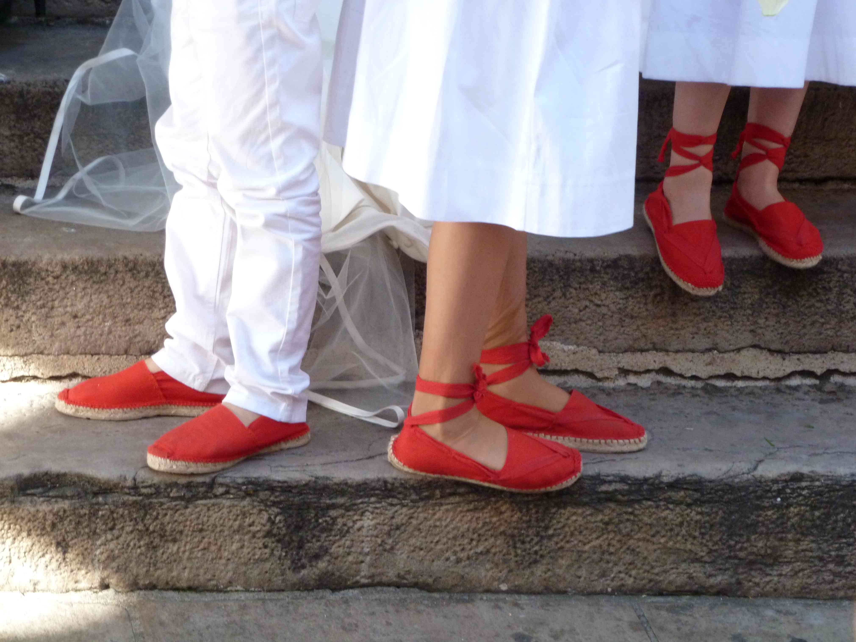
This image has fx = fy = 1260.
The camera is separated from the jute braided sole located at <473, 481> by 1.58 m.
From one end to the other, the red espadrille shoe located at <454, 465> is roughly 0.23 m.
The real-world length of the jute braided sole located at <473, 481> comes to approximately 0.24 m.
